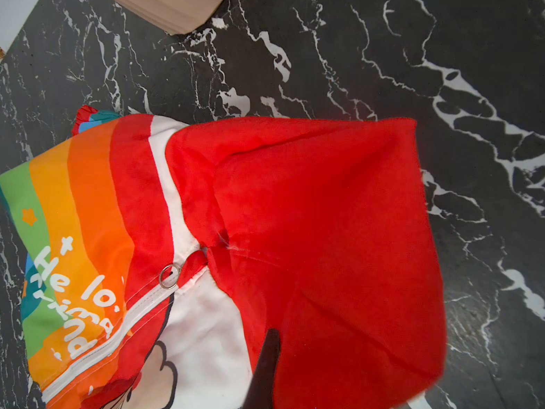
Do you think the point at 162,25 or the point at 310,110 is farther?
the point at 162,25

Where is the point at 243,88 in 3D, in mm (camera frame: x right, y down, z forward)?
(-26, -98, 215)

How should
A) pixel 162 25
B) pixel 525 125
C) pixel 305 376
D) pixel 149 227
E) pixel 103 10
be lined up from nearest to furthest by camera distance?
pixel 305 376
pixel 525 125
pixel 149 227
pixel 162 25
pixel 103 10

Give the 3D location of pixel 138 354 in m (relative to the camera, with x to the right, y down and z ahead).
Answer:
(-0.114, 0.119, 0.205)

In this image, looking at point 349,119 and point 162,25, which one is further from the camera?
point 162,25

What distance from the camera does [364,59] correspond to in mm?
171

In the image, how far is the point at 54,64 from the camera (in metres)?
0.350

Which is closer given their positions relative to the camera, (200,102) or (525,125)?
(525,125)

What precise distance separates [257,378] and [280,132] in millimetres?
117

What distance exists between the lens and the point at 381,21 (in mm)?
167

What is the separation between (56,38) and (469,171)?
0.517 metres

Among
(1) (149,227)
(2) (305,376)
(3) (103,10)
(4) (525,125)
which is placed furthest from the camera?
(3) (103,10)

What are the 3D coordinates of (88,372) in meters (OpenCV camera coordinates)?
(-0.166, 0.142, 0.220)

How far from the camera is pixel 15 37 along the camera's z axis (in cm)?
40.0

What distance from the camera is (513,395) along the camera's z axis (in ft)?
0.422

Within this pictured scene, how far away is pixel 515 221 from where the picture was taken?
131 mm

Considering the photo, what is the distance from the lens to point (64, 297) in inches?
8.49

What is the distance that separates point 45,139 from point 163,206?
29.5 cm

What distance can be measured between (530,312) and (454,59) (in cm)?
15.2

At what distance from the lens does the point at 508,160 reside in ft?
0.439

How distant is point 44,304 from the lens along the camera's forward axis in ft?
0.739

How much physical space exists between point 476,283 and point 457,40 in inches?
5.75

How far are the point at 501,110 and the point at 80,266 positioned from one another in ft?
1.069
